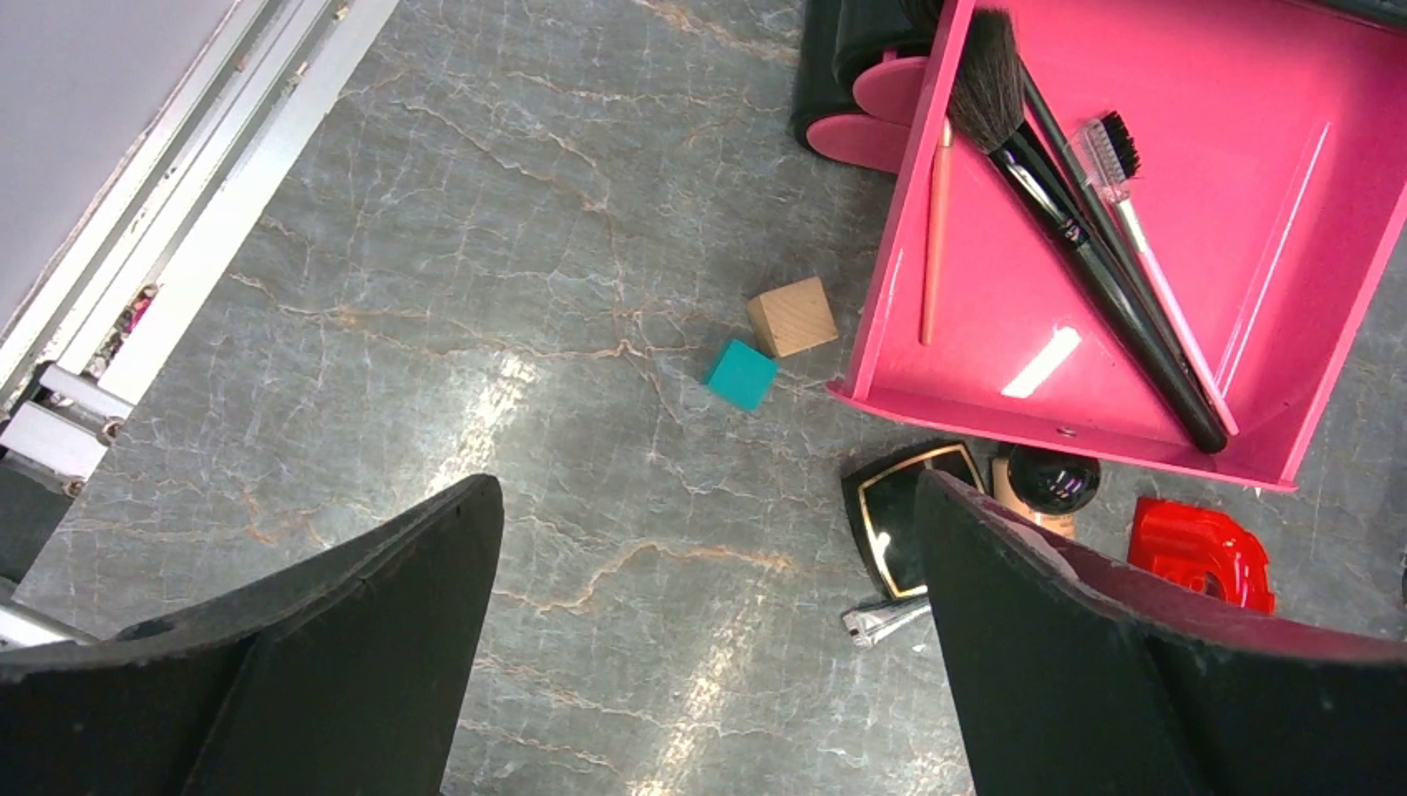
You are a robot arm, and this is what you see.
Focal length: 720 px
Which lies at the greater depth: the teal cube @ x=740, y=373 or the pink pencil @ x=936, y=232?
the teal cube
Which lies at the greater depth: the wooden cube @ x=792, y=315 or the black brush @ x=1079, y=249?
the wooden cube
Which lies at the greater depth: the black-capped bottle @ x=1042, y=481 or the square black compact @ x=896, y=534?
the square black compact
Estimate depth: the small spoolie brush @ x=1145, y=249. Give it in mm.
250 millimeters
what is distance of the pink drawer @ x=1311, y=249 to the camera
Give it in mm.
256 millimeters
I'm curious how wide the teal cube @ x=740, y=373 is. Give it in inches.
1.1 inches
